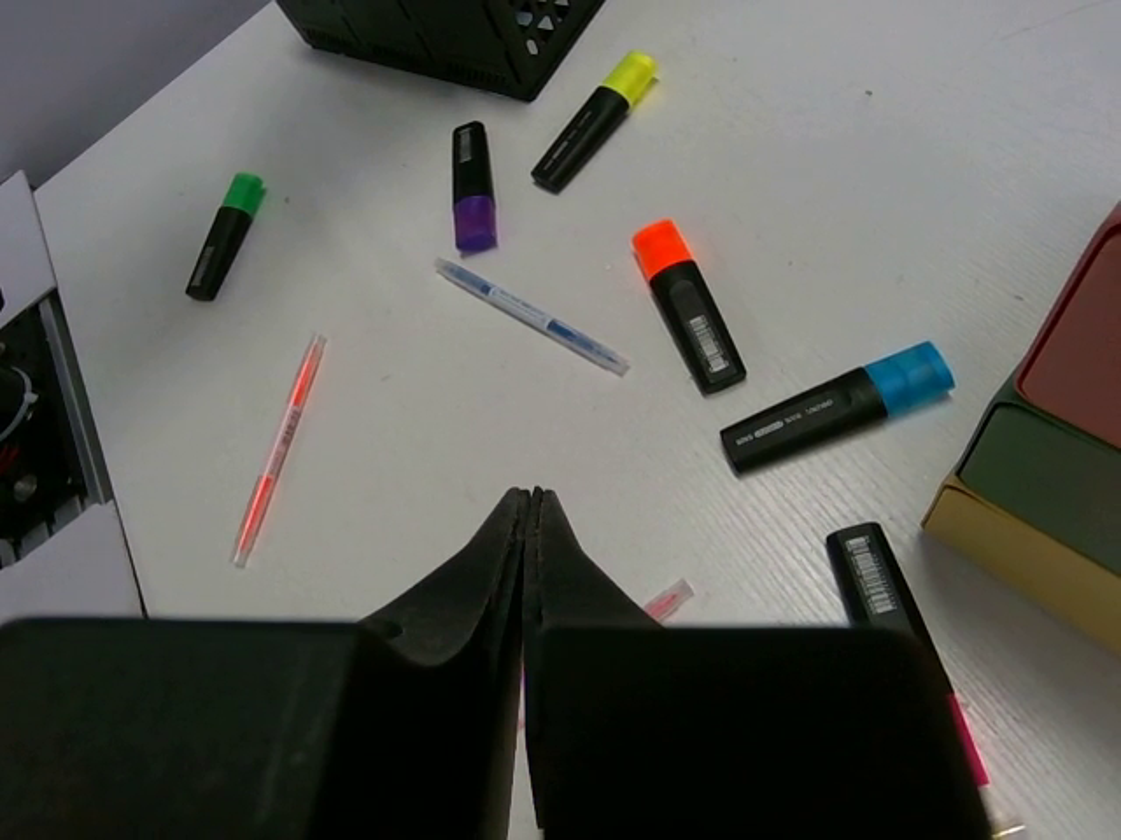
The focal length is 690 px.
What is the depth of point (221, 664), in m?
0.033
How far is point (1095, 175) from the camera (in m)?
0.331
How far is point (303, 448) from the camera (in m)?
0.428
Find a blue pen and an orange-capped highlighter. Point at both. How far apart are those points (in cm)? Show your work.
Blue pen: at (468, 280), depth ~ 42.7 cm
Orange-capped highlighter: at (687, 305), depth ~ 36.1 cm
Gap across the image ~ 12.7 cm
Depth gap = 42.7 - 36.1 = 6.6 cm
Straight-line distance = sqrt(gap across the image**2 + depth gap**2) = sqrt(12.7**2 + 6.6**2) = 14.3 cm
